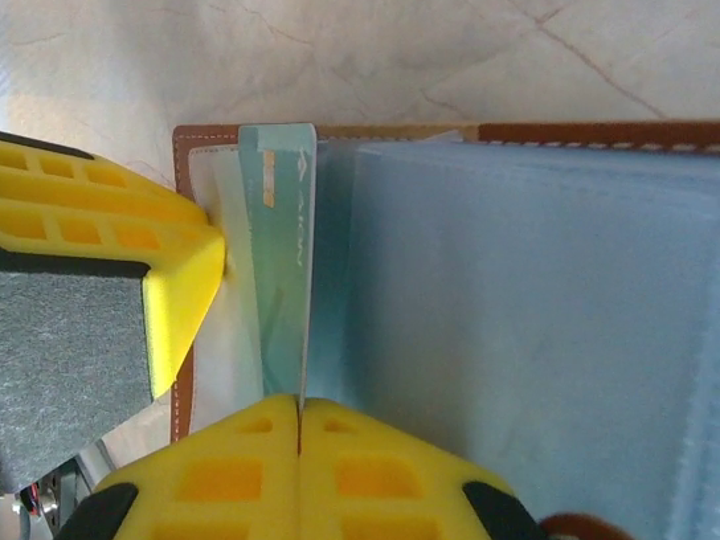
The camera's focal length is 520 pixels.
**Question:** How far forward is the teal-green credit card at <277, 152>, measured from the fingertips along where the gripper points (cm)? Answer in JSON.
**Answer:** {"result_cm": 3}

**Question:** What left/right and up/down correction puts the teal-green credit card at <277, 152> dead ahead of the jaws (cm)? Answer in JSON. Positive means right and down.
**Answer:** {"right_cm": 0, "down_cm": -4}

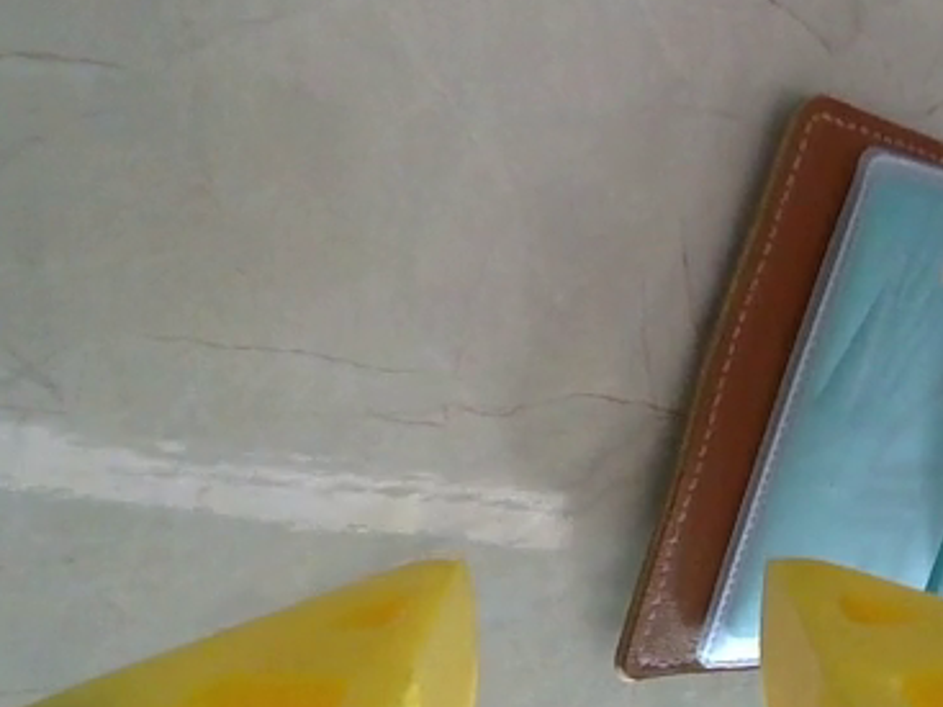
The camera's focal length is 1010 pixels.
**Question:** How far forward is the brown wallet at <826, 137>, measured from the fingertips along where the gripper points (cm)? Answer in JSON.
**Answer:** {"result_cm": 9}

**Question:** What left/right and up/down correction puts the brown wallet at <826, 137> dead ahead of the jaws (cm)? Answer in JSON. Count right and down as positive.
**Answer:** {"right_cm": 3, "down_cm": -1}

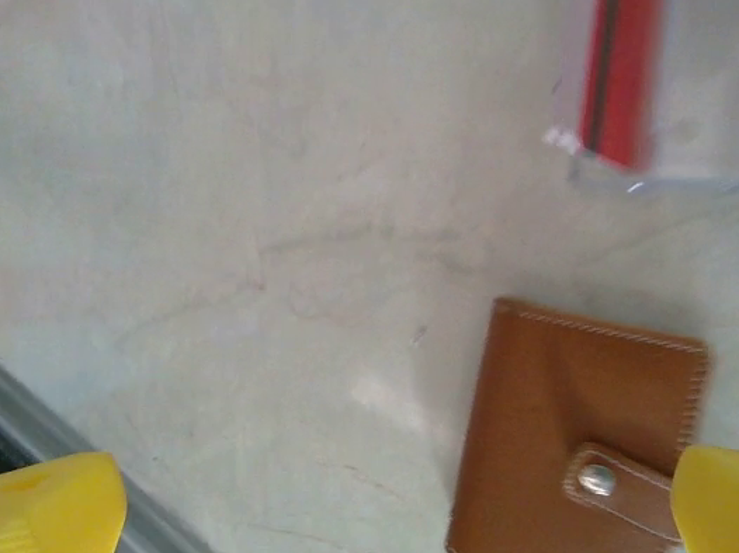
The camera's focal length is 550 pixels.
**Question:** How far forward is the wallet at <585, 410>, measured from the fingertips along where the gripper points (cm)? Answer in JSON.
**Answer:** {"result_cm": 8}

